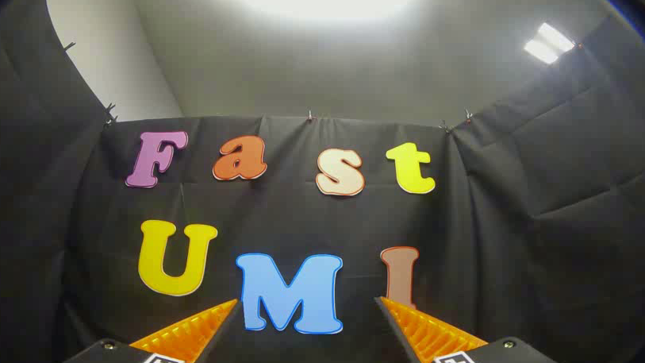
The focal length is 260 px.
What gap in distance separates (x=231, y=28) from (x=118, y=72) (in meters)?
0.70

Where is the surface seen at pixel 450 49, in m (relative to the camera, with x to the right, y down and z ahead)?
(0.799, -0.951, 1.235)

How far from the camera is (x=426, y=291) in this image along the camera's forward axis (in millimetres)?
724

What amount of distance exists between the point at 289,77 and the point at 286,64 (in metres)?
0.12

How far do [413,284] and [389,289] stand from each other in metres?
0.09

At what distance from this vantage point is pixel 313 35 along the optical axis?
1.25m

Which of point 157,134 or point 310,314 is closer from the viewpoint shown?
point 310,314

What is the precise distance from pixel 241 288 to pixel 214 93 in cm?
155.9

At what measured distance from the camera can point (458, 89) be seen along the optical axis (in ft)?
4.98

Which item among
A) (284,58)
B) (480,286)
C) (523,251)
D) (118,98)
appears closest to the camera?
(523,251)

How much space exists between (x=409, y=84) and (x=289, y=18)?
0.92m

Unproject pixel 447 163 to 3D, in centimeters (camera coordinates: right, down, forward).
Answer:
(47.3, -8.4, 88.3)

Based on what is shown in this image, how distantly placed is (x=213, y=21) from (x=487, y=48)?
1.67m

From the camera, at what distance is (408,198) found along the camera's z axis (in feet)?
2.77

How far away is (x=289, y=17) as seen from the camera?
1.12m

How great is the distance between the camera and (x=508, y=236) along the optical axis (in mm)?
630

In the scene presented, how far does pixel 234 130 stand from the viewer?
34.87 inches

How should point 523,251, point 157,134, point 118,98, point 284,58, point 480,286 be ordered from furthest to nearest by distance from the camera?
point 284,58, point 118,98, point 157,134, point 480,286, point 523,251

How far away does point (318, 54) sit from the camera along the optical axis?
4.527 ft

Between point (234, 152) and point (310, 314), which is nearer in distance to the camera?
point (310, 314)

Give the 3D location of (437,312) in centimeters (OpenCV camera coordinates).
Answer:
(38.6, 48.5, 67.2)

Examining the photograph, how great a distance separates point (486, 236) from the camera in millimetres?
689

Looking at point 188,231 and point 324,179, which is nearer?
point 188,231
